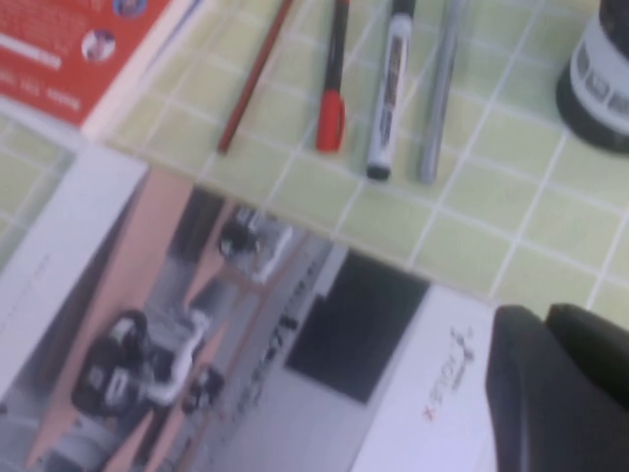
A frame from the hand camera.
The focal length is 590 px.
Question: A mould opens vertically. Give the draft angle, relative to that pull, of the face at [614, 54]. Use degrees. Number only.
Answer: 3

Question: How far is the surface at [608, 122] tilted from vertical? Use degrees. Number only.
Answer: 2

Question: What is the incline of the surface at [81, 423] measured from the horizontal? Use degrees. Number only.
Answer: 2

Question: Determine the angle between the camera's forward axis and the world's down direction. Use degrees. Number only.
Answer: 21

